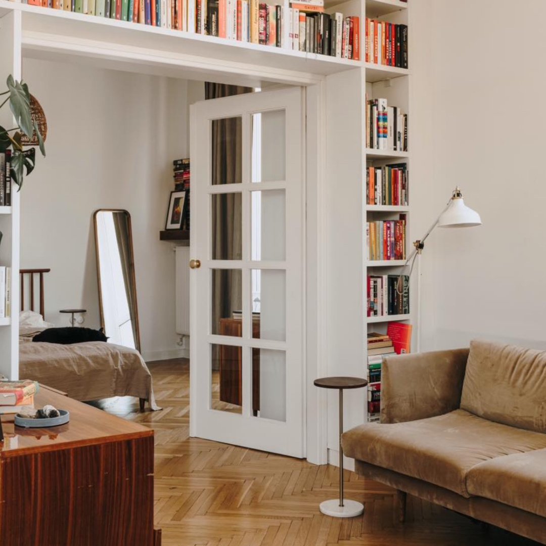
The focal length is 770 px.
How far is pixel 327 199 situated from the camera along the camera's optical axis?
14.5 ft

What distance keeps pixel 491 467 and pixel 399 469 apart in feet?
1.55

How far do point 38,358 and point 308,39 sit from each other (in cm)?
283

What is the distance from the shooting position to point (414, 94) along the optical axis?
4426mm

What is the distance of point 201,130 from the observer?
4855 millimetres

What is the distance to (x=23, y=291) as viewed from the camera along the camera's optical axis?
7.40m

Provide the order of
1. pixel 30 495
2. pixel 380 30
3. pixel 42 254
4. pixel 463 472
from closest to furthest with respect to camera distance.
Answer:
1. pixel 30 495
2. pixel 463 472
3. pixel 380 30
4. pixel 42 254

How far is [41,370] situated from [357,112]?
8.99 feet

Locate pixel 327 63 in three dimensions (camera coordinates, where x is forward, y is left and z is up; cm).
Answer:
(411, -29, 112)

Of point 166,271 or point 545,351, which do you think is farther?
point 166,271

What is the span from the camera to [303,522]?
11.3 ft

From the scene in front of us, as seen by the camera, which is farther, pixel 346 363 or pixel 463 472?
pixel 346 363

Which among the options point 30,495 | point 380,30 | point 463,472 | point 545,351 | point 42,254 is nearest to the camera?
point 30,495

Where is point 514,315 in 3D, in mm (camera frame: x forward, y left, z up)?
(3947, -1237, -216)

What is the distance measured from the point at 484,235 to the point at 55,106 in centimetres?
505

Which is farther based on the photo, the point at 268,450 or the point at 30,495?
the point at 268,450

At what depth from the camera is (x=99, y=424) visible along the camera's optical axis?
7.54 feet

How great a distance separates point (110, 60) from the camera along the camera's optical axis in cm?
376

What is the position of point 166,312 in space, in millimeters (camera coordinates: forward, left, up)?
(8469, 1176, -431)

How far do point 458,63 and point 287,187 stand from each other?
1.18 meters

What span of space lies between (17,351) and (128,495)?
130 centimetres

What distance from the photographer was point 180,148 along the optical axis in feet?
27.9

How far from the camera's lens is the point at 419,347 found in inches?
174
